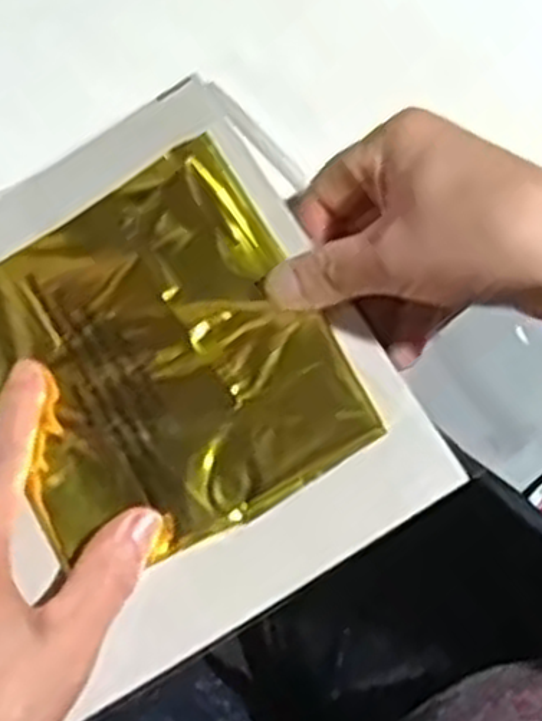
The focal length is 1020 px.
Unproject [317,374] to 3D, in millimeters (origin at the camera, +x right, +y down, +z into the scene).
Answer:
(17, 5, 367)

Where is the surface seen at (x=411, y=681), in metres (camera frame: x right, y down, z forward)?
(0.076, 0.173, 0.552)

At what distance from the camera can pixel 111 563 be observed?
13.41 inches

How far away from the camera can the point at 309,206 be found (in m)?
0.378

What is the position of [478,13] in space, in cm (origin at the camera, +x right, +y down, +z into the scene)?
(9.4, -15.8, 45.5)

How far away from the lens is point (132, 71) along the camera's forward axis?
1.437 feet

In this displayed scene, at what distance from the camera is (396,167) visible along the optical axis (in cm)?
34.7

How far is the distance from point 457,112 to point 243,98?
0.094 m

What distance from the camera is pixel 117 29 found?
449 millimetres

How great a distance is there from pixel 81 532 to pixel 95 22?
22.8cm

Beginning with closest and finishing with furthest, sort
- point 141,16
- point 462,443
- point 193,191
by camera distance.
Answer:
point 193,191
point 141,16
point 462,443

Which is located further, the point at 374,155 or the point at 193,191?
the point at 193,191

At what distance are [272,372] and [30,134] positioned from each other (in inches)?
5.93

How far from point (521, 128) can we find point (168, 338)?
18.3cm

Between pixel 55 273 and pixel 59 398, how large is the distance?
4.9 centimetres

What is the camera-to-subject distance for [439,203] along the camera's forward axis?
32.5cm

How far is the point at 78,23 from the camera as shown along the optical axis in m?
0.449

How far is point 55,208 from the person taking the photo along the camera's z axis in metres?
0.407

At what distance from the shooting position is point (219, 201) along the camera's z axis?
0.390 metres

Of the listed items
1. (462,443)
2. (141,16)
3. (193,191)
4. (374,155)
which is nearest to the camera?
(374,155)

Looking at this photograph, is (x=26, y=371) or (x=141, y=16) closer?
(x=26, y=371)

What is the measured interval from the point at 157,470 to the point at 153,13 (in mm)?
214

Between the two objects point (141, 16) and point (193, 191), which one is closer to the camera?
point (193, 191)
